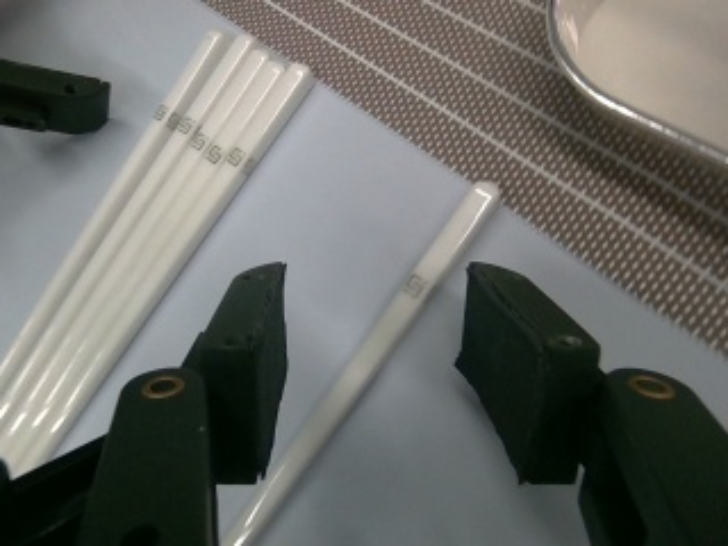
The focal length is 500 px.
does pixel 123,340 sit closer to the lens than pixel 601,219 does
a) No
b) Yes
a) No
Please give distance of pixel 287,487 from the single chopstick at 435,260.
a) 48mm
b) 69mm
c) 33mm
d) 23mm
b) 69mm
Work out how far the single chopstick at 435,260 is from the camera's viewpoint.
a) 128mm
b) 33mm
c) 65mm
a) 128mm
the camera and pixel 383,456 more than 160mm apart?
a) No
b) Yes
a) No
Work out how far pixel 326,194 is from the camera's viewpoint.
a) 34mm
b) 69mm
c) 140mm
c) 140mm
